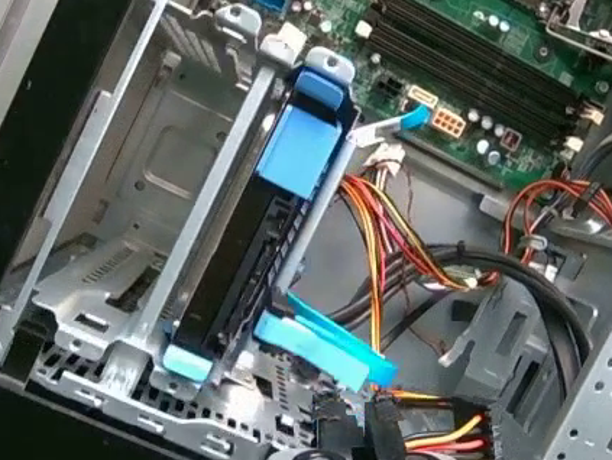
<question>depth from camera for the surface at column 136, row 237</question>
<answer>34.5 cm</answer>
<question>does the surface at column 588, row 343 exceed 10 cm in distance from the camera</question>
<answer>yes</answer>
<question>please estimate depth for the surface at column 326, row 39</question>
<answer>32.7 cm</answer>
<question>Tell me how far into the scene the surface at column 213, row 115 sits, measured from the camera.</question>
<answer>34.2 cm</answer>
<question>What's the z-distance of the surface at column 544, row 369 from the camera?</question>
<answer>36.4 cm</answer>
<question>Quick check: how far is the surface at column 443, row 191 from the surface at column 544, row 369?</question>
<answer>13.1 cm</answer>
